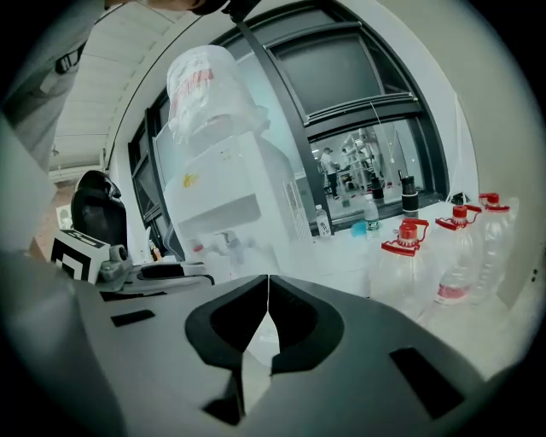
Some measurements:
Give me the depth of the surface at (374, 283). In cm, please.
Approx. 34.6 centimetres.
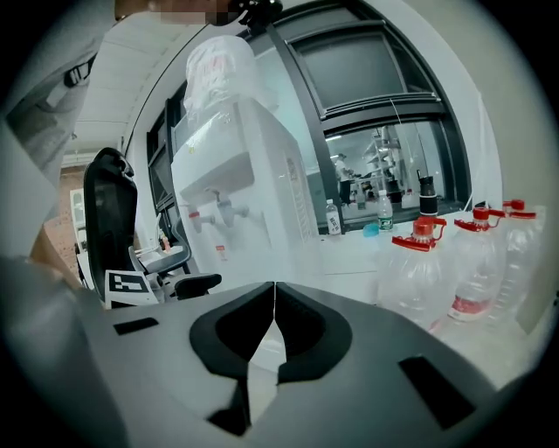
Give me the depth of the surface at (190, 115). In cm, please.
Approx. 28.4 centimetres.
